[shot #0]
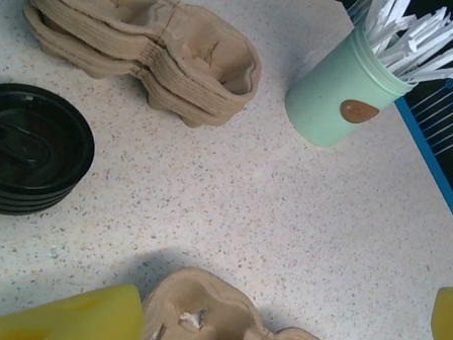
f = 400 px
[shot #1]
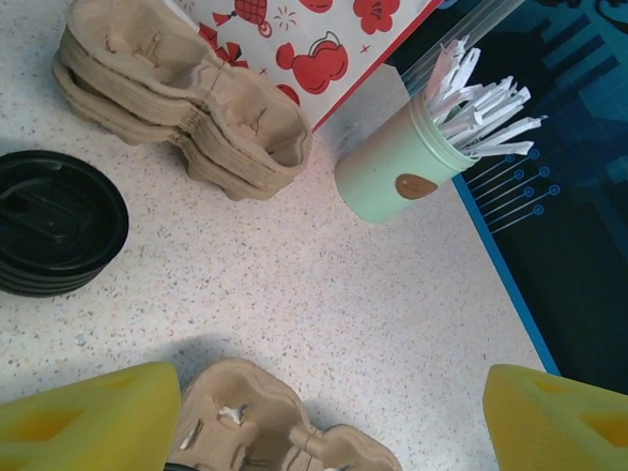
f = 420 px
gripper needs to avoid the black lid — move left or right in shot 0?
right
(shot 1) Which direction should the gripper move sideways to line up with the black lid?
left
